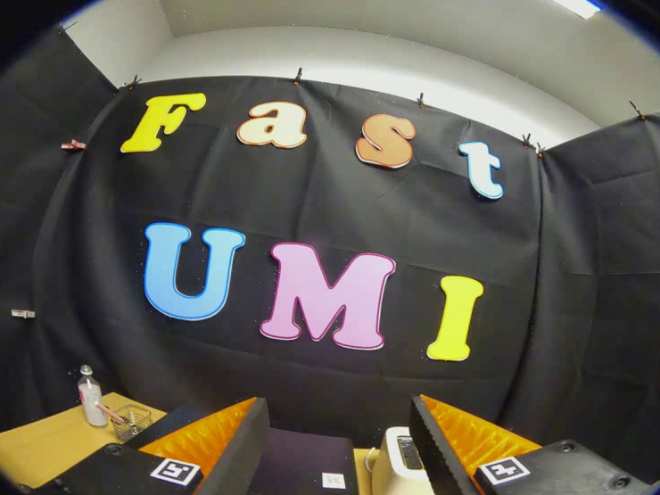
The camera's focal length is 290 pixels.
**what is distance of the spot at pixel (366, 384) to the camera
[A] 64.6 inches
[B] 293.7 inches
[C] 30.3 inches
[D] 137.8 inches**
C

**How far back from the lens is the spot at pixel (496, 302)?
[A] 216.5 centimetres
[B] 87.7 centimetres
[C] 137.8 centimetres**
B

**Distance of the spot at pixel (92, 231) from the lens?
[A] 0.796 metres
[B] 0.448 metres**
A

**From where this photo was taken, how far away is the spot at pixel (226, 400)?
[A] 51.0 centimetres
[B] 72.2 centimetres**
B

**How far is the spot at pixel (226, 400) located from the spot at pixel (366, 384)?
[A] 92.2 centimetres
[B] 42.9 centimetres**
B

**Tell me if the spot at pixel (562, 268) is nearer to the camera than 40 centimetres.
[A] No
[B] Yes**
A

